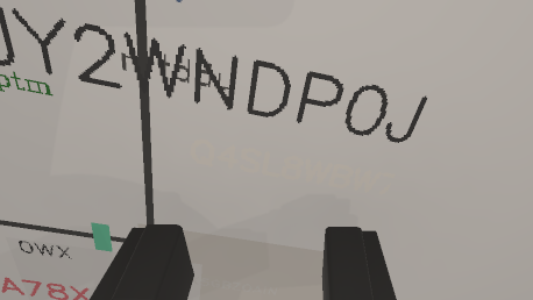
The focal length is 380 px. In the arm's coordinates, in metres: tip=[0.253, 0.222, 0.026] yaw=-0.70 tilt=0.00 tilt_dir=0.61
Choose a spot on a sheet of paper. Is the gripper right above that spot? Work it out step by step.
Sheet of paper: at (281, 122)
Going straight down, the gripper lands at: (261, 212)
Gap right in the picture: about 0.004 m
Gap up in the picture: about 0.026 m
Picture right, in the arm's axes = (cos(yaw), sin(yaw)) = (cos(-0.70), sin(-0.70)) = (0.765, -0.644)
Picture up, in the arm's axes = (-sin(yaw), cos(yaw)) = (0.644, 0.765)
Move = gap right * picture right + gap up * picture up = 0.004 * (0.765, -0.644) + 0.026 * (0.644, 0.765) = (0.020, 0.017) m
Target = tip + move = (0.253, 0.222) + (0.020, 0.017) = (0.273, 0.239) m
Length of the move = sqrt(0.020^2 + 0.017^2) = 0.026 m
Lined up (within 0.02 m)? 0.026 >= 0.02, so no
